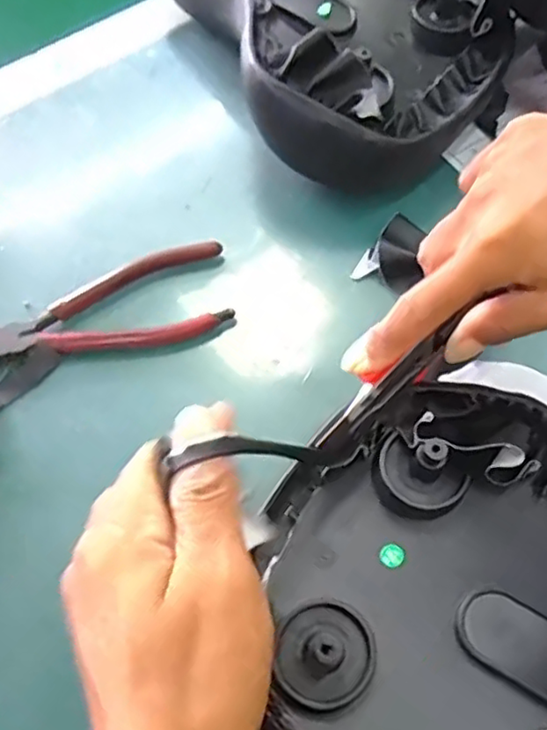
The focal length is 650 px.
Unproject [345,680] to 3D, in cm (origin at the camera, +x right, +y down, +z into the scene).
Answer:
(2.8, 12.2, 24.0)

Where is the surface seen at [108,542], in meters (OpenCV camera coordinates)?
(-0.047, 0.051, 0.186)

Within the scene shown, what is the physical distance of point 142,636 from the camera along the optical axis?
166 mm

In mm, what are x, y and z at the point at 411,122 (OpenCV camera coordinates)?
(83, -144, 394)

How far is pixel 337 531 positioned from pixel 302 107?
237 millimetres

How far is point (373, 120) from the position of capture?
0.380 m

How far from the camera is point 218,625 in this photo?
16.9cm

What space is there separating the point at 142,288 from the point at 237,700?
27.6 centimetres

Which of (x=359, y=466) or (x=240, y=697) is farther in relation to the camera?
(x=359, y=466)

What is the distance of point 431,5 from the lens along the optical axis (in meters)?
0.426

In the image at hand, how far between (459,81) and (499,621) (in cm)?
33.0

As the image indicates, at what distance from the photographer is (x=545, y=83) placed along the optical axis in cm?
46.4

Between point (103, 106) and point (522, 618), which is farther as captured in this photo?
point (103, 106)

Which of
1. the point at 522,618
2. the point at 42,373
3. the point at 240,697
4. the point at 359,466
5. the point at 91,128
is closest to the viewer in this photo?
the point at 240,697

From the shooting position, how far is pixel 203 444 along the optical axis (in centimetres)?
20.2

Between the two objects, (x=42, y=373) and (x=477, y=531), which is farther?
(x=42, y=373)

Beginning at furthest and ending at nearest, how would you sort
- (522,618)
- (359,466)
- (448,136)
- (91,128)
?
(91,128) → (448,136) → (359,466) → (522,618)

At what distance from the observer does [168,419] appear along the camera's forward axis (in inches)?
14.06

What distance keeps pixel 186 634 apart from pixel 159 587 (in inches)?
0.62

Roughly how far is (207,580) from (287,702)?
0.093m

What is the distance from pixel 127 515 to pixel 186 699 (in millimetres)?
56

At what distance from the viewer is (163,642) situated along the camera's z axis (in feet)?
0.540

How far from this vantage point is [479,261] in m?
0.230
